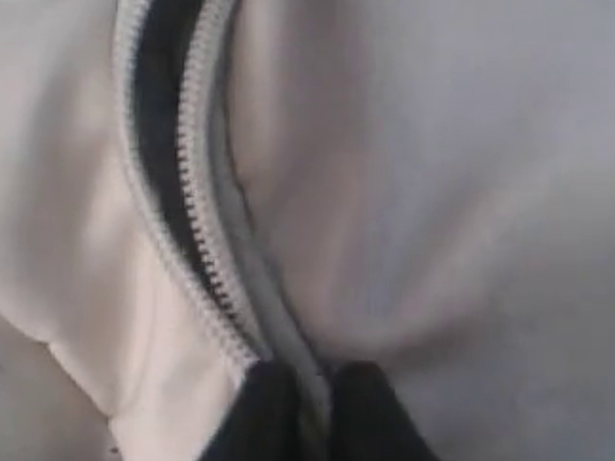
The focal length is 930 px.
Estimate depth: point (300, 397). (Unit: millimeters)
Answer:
The depth is 109 mm.
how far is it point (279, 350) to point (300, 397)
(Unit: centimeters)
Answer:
Around 0.8 cm, point to point.
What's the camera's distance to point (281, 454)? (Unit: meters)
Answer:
Roughly 0.094 m.
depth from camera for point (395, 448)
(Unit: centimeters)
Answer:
I'd say 9.4 cm.
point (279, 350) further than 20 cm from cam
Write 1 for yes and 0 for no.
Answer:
0
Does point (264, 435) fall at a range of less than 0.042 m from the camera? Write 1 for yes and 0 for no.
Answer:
0
